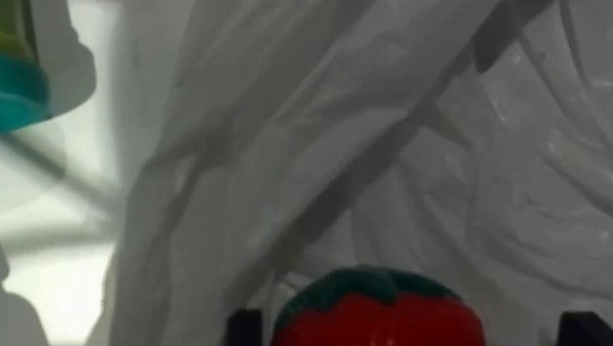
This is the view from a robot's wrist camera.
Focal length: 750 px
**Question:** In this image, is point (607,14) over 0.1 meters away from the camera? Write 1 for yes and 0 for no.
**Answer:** 1

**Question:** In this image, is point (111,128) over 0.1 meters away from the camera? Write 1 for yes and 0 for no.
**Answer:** 1

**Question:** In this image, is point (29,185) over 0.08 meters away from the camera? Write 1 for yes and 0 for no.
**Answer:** 1

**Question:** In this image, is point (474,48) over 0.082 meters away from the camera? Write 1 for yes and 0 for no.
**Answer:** 1

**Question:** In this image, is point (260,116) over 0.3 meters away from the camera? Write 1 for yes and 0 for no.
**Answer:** 0

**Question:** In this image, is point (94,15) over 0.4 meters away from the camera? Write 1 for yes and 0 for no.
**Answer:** 0

